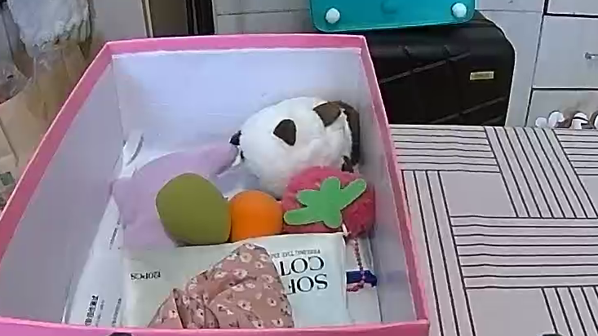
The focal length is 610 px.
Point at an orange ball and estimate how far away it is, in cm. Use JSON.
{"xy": [255, 212], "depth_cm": 37.7}
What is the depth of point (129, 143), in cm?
48.9
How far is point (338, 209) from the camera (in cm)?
38.4
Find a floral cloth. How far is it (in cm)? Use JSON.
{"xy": [229, 298], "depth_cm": 30.0}
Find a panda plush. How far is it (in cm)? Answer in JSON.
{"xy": [299, 143], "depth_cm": 42.0}
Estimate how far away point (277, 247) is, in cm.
35.7
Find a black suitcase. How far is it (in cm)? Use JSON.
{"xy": [445, 75], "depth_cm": 104.6}
